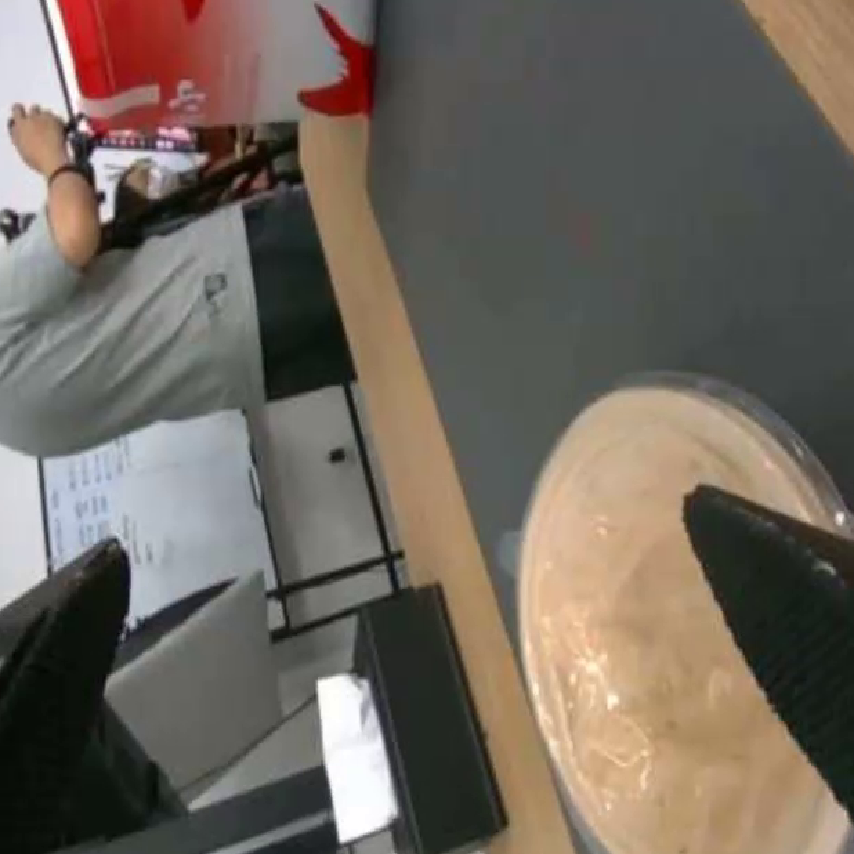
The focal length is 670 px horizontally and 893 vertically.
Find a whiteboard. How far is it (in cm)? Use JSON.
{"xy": [169, 489], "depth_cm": 309.3}
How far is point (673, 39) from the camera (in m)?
0.291
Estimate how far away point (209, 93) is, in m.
0.582
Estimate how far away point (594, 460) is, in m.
0.288
